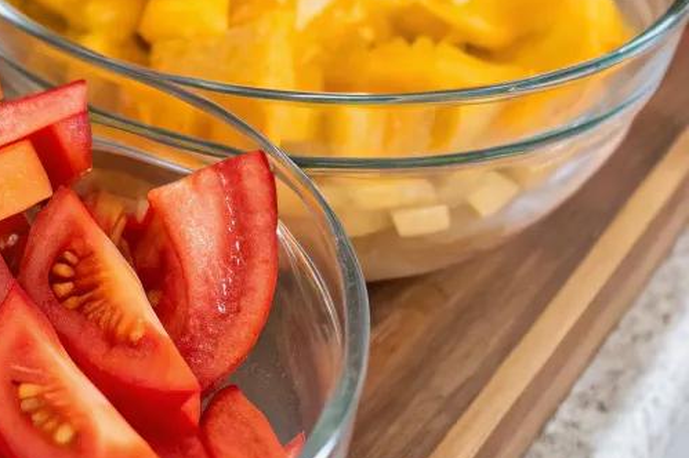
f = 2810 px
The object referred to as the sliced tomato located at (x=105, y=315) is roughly 5.5 centimetres long.
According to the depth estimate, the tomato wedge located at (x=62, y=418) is 60.2 centimetres from the camera.
